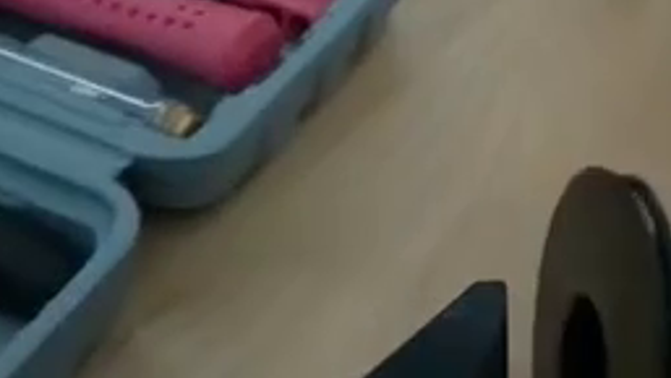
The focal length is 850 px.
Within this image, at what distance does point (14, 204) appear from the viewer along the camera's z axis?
17.6cm

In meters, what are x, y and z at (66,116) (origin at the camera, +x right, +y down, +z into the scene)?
(-0.052, -0.015, 0.186)

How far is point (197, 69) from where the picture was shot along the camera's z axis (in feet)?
0.677

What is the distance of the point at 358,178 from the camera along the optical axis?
0.701ft

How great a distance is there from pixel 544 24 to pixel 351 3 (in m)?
0.078

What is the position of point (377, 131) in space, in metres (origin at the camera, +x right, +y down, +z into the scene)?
(0.012, -0.015, 0.227)

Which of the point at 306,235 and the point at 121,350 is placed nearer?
the point at 121,350

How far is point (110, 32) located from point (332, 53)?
0.170 feet

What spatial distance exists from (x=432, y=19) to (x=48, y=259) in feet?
0.474

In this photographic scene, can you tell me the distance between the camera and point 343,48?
0.752 feet

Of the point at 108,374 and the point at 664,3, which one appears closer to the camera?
the point at 108,374

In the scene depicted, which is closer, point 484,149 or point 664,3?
point 484,149

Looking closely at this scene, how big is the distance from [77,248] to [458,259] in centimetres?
8.0

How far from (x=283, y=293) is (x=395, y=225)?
0.105 feet

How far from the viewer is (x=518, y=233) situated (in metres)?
0.202

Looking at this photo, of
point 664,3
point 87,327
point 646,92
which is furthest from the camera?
point 664,3

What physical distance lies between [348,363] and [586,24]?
0.154 m

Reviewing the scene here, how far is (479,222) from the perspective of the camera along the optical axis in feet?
0.672

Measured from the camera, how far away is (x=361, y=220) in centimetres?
20.4

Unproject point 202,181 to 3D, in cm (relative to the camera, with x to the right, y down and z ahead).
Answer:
(-2.6, -0.2, 18.5)

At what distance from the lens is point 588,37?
0.872 feet

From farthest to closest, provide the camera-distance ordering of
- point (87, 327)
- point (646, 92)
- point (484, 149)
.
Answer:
point (646, 92), point (484, 149), point (87, 327)

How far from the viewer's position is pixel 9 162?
0.179 metres
